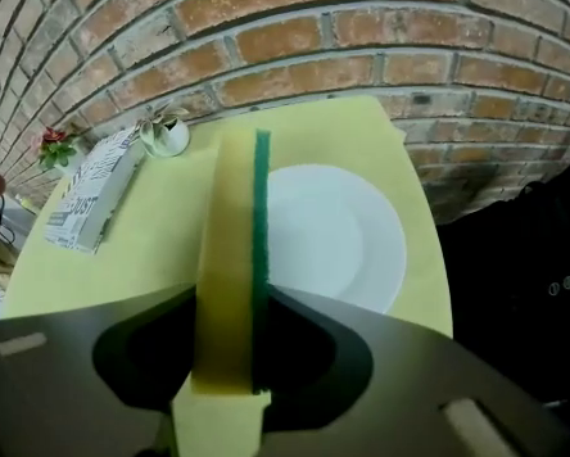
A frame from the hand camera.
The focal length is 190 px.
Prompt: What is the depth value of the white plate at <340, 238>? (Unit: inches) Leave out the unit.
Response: 6.4

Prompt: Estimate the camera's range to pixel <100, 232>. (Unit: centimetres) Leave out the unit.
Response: 20.2

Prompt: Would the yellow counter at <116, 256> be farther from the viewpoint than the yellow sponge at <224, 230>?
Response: yes

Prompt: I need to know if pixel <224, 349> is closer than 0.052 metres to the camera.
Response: no

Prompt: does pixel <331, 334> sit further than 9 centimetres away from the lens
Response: no

